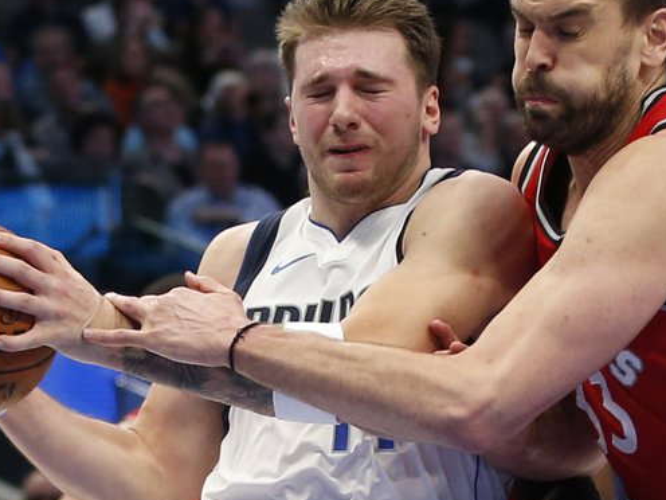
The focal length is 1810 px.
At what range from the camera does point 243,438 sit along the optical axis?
12.7 ft

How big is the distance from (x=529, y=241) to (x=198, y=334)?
0.90 meters

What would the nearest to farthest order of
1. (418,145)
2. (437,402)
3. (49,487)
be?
(437,402) < (418,145) < (49,487)

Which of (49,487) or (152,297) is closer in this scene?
(152,297)

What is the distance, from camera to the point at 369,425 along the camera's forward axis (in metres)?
3.38

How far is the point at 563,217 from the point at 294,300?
62 cm

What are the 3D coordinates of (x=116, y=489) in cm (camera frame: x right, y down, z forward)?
(-48, 53, 403)

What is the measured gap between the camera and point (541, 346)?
3360 millimetres

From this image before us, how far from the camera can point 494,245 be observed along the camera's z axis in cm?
387

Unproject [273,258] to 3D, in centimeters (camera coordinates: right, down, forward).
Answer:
(-13, 2, 408)

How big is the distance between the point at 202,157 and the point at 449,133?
1.71 meters

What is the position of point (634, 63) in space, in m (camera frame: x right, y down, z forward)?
(0.63, -0.39, 3.74)

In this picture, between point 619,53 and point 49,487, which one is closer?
point 619,53

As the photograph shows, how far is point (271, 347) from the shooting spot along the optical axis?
3413 mm

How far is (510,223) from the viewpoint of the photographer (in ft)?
12.9

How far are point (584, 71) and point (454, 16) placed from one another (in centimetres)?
1113

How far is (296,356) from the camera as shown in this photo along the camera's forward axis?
3400 mm

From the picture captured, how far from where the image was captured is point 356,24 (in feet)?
13.0

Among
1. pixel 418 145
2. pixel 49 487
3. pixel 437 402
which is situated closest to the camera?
pixel 437 402

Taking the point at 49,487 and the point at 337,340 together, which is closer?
the point at 337,340

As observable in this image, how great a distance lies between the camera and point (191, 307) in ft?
11.5

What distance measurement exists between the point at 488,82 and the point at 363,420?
1072 centimetres

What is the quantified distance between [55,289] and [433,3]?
11.6 m
